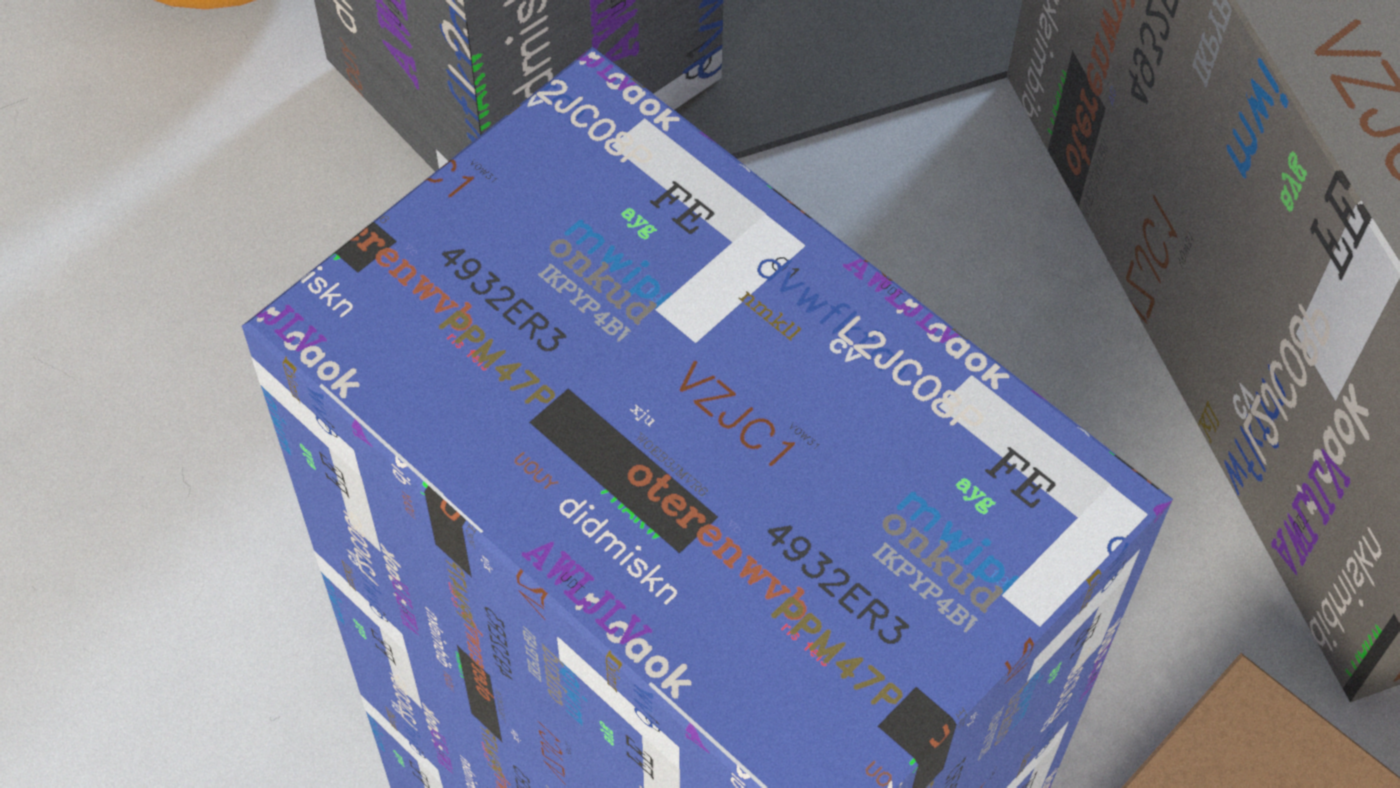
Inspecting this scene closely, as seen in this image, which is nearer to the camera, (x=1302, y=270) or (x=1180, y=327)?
(x=1302, y=270)

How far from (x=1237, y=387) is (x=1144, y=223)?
4.4 centimetres

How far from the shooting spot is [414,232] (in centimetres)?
29.4

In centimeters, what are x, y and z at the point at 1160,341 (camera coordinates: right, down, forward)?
(10.2, -1.2, 49.1)

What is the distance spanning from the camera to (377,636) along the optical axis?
353mm

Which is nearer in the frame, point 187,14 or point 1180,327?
point 1180,327

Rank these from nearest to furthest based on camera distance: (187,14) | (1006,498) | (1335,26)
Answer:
(1006,498) → (1335,26) → (187,14)

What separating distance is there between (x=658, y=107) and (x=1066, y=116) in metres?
0.219

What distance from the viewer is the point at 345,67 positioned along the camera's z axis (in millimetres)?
521

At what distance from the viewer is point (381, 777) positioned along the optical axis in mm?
443

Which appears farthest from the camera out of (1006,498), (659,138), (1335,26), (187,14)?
(187,14)

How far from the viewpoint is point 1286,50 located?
0.404 metres

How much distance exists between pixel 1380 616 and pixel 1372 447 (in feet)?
0.125

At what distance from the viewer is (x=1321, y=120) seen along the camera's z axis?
396 millimetres

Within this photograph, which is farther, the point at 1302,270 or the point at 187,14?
the point at 187,14

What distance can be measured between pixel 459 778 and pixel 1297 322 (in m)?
0.180

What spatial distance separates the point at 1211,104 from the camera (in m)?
0.431

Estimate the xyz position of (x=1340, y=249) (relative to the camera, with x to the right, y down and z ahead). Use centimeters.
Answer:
(11.5, -2.6, 39.8)

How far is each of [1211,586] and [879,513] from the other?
212 mm

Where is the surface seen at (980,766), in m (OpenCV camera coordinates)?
(0.037, 0.050, 0.295)

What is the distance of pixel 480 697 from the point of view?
32.8cm

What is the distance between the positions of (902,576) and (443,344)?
0.066m

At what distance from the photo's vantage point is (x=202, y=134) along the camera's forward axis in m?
0.522
